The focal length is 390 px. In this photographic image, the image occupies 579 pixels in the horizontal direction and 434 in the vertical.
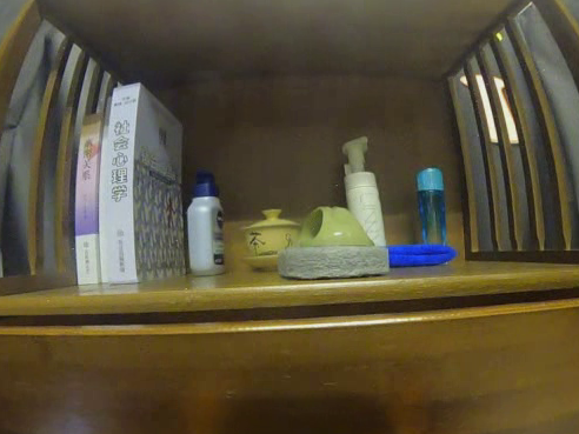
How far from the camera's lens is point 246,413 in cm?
12.5

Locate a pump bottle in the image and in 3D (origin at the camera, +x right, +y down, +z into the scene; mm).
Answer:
[364, 193], at (96, -37, 496)

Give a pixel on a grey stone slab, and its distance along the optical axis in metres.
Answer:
(333, 260), 0.253 metres

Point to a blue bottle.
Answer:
(431, 205)

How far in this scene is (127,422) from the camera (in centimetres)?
12.4

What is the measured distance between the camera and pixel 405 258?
0.397 meters

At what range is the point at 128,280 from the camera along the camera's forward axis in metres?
0.358

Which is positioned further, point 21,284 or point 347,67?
point 347,67

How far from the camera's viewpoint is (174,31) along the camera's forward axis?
0.450 m

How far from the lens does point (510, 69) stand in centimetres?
39.7

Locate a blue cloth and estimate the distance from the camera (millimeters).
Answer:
(420, 254), 406 millimeters

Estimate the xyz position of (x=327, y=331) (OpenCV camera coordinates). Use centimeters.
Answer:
(1.4, 4.6, 13.0)

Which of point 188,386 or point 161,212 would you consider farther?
point 161,212

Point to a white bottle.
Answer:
[204,231]

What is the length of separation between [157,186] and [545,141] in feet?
1.435

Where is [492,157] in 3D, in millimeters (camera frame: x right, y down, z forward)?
(272, -109, 475)

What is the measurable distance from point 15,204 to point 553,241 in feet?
1.784

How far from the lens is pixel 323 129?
0.603 meters

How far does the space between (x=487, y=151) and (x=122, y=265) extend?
483mm

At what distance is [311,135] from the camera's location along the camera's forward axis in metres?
0.601

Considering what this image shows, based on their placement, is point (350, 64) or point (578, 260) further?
point (350, 64)

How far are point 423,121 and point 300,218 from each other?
0.915 ft

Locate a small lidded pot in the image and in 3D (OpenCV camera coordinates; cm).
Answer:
(270, 236), at (-2.3, 2.6, 45.1)
